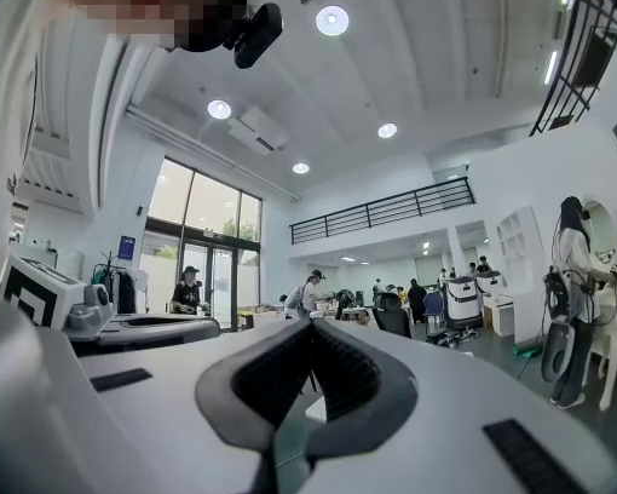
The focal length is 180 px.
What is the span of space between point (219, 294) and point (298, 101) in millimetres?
5227

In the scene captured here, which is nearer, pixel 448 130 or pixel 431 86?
pixel 431 86

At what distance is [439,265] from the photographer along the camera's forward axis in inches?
238.89

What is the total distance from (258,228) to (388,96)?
5.387 meters

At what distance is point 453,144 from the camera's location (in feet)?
12.679

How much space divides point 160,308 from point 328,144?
598.1 cm

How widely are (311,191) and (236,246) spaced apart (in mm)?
3196

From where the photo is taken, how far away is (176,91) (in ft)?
8.850

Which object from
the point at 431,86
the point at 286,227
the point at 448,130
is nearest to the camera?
the point at 431,86

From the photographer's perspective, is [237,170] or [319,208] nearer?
[237,170]

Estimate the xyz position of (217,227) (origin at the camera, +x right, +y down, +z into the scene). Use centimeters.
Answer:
(-242.8, -49.9, 456.5)

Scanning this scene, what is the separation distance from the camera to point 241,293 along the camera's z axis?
4.995m

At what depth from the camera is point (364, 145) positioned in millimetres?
5110

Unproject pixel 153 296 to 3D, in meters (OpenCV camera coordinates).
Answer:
(-3.172, 1.062, 3.089)

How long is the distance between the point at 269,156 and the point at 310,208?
2.201 metres

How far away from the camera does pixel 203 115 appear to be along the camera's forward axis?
346.9cm

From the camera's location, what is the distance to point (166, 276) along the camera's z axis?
342.6cm

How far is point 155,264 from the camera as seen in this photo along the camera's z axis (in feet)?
10.686

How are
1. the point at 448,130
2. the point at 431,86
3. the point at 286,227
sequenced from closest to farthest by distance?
the point at 431,86 < the point at 448,130 < the point at 286,227

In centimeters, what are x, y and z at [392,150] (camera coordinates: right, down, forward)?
(259.7, -294.2, 484.0)

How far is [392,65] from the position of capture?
112.12 inches

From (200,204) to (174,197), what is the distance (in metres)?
0.661

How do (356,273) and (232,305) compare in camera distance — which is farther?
(356,273)
